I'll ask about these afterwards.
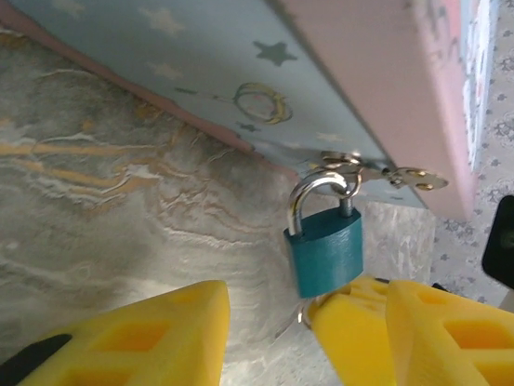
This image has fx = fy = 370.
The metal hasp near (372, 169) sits 11.4 centimeters from the camera.
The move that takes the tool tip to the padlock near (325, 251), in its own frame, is 0.6 centimeters right, 0.4 centimeters up and 1.3 centimeters forward.
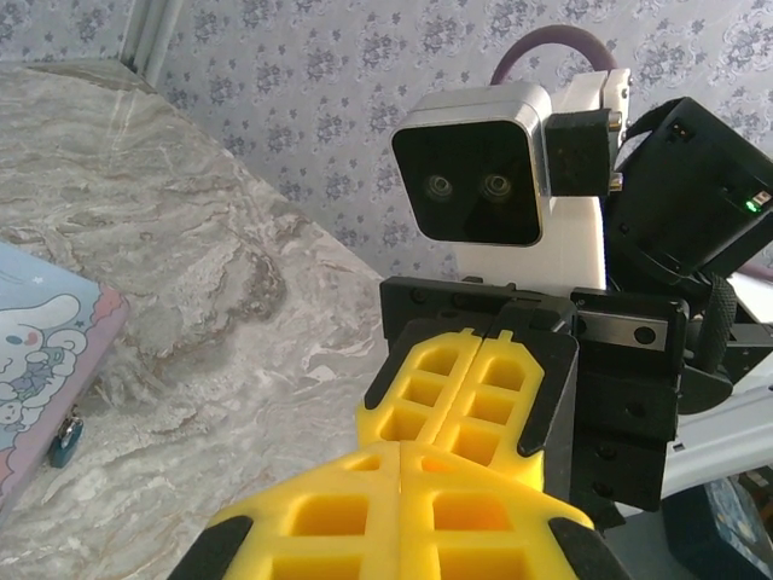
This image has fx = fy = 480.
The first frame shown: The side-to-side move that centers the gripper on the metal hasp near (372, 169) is 2.2 centimeters right.
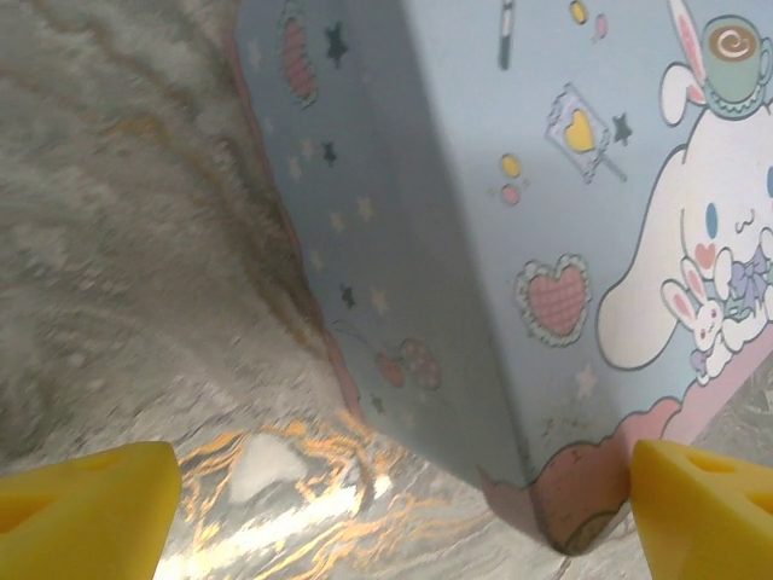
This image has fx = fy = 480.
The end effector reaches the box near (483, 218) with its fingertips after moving 1.2 centimeters right, 5.1 centimeters up and 0.2 centimeters back.
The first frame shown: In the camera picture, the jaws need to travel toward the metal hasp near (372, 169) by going up.
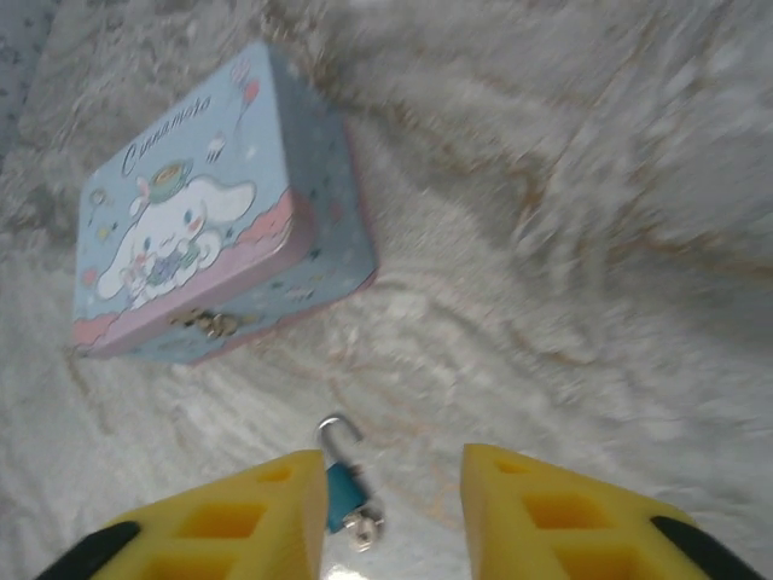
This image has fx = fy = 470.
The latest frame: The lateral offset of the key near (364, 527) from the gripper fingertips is 1.3 centimeters left.
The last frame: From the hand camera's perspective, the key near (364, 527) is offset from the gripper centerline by 13.3 centimeters down.
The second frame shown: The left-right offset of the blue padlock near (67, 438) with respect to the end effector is 21.4 centimeters left.
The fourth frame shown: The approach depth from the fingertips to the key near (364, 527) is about 8.7 centimeters.
